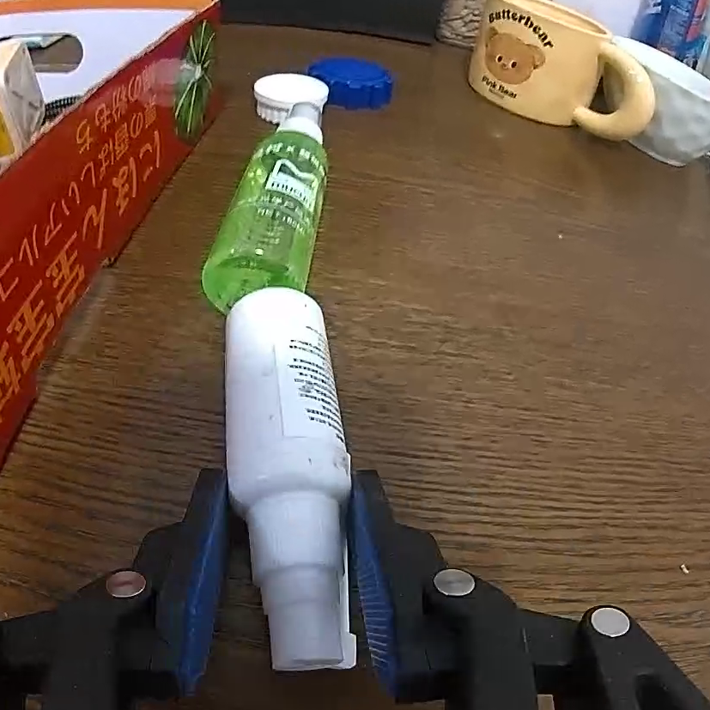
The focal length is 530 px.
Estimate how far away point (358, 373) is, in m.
0.161
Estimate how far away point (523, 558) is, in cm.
12.4
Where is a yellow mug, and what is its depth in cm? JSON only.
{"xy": [537, 59], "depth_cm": 27.6}
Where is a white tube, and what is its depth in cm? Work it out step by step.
Position in the image: (285, 435)
Edge pixels: (229, 480), (350, 477)
Size in pixels = sqrt((350 - 229)**2 + (480 - 477)**2) = 121 px
Actual size ~ 2.6 cm
Depth = focal length * actual size / size in pixels = 530 * 2.6 / 121 = 11.4 cm
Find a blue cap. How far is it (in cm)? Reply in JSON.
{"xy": [356, 82], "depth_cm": 27.7}
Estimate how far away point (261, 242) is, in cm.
15.5
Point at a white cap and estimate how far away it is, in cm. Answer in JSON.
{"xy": [280, 90], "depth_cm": 25.8}
